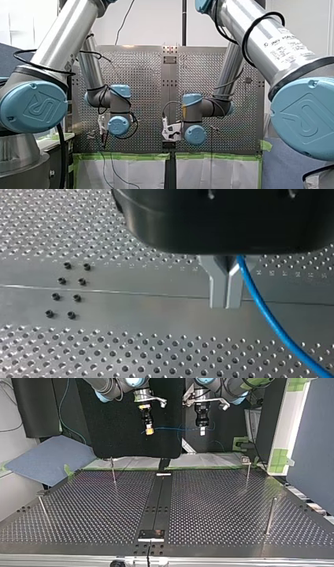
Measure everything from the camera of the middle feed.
Query: please estimate depth for point (95,263)
Result: 589 mm
Query: What's the distance to point (22,325) from the camera position?
Result: 523 mm
Query: Point (227,315) is how far from point (95,263)?
Result: 222 mm
Query: please estimate depth for point (189,310)
Result: 527 mm
Query: I'd like the distance from the camera to point (227,315).
Result: 518 mm
Query: Tell me how far it is between point (55,244) and point (290,259).
Result: 381 mm
